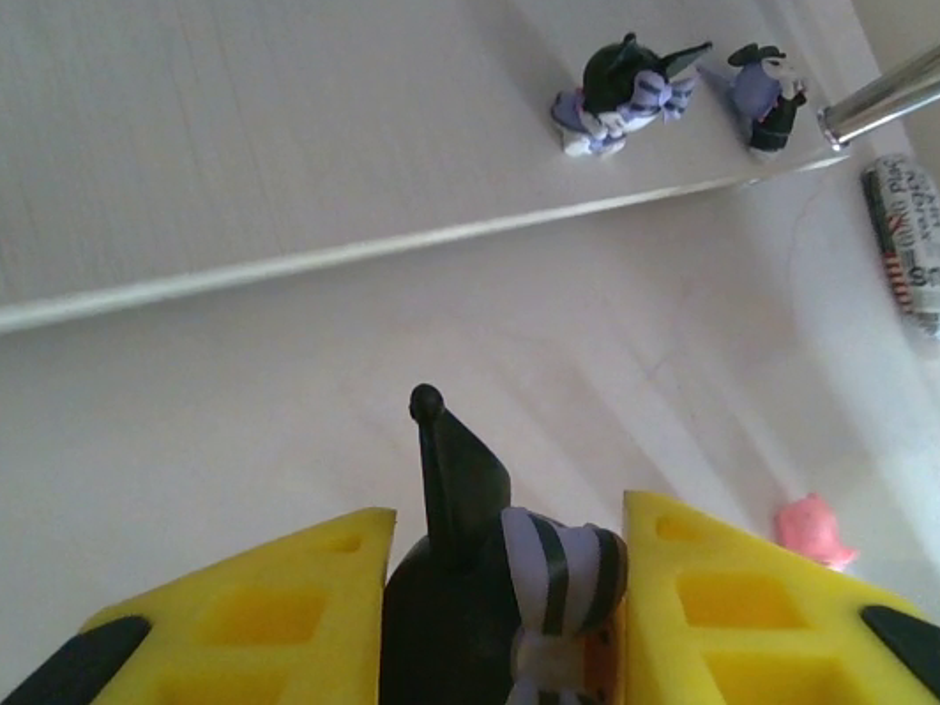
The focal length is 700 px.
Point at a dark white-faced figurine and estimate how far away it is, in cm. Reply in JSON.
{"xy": [633, 87], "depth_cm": 25.8}
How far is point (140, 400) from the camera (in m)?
0.23
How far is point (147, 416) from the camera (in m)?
0.23
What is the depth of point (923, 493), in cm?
49.7
